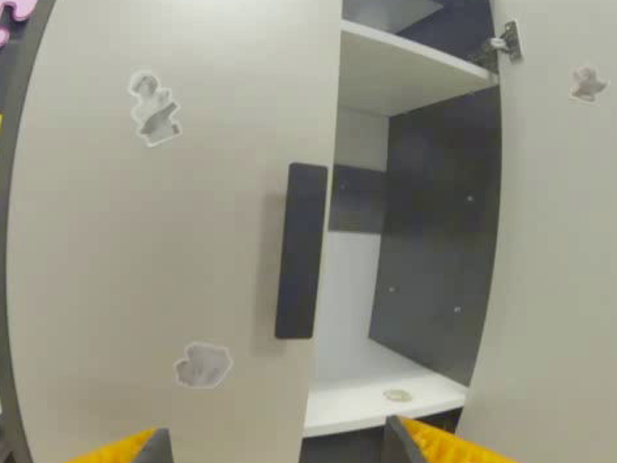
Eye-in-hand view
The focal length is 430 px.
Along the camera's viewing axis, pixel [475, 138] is 51 centimetres out.
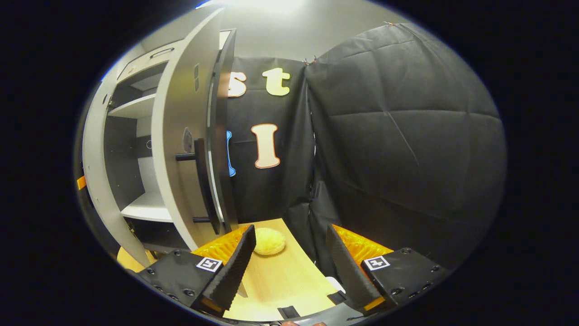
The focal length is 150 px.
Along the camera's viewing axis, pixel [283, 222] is 87 centimetres out.
